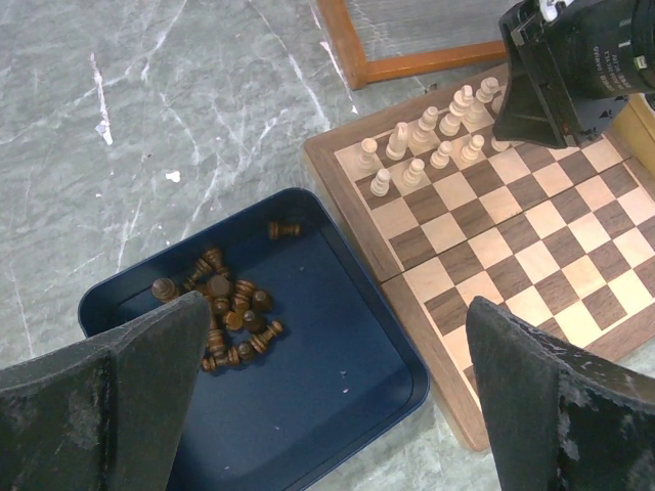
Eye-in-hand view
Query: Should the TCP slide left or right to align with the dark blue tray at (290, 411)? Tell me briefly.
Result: Left!
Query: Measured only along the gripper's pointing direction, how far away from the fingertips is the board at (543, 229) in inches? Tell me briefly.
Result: 7in in the pointing direction.
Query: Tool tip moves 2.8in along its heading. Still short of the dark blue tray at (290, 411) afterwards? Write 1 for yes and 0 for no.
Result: 0
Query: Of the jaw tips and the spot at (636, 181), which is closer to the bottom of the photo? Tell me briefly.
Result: The jaw tips are nearer the bottom of the photo than the spot at (636, 181).
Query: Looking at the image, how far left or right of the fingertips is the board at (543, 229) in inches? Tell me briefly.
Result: About 7in right.
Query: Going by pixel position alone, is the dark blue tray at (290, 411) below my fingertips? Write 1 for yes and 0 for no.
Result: 1.
